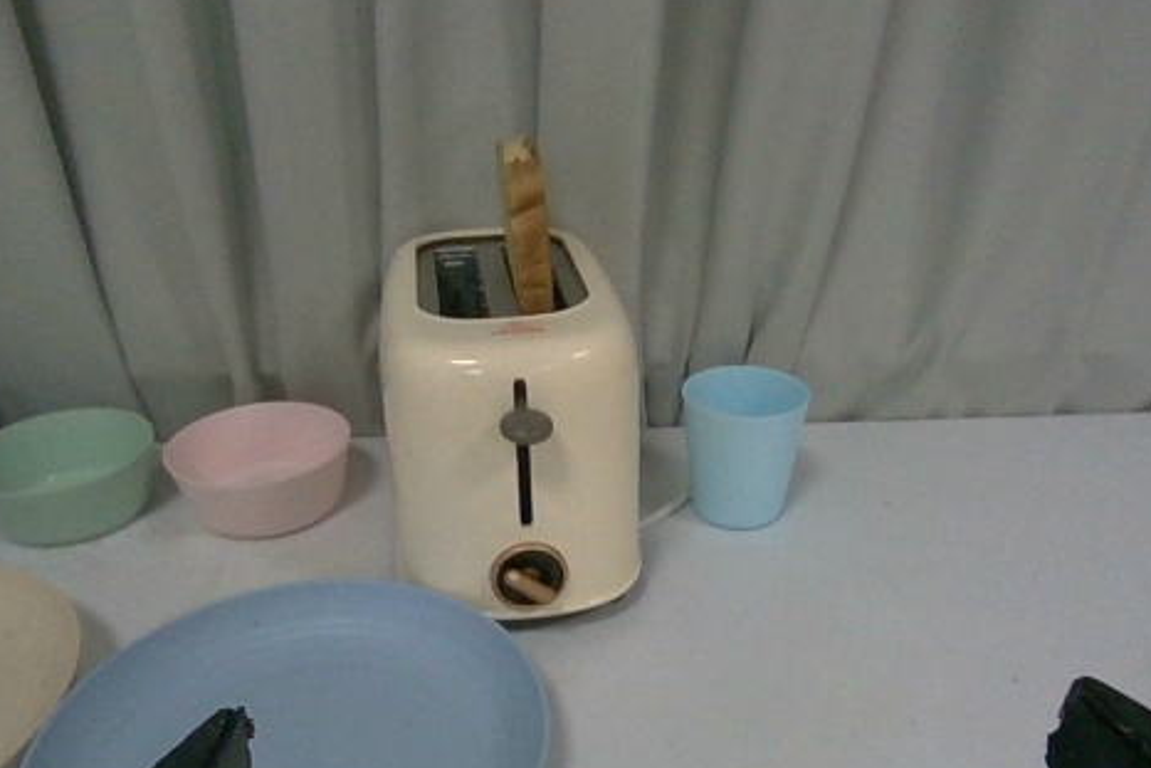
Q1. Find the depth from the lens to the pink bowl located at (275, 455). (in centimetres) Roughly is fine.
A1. It's about 68 cm away.

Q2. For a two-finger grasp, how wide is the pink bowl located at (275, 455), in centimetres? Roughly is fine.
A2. I'd estimate 11 cm.

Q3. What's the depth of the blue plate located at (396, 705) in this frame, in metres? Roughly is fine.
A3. It's 0.48 m away.

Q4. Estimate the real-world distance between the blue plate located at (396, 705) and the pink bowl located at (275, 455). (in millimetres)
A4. Straight line: 267 mm.

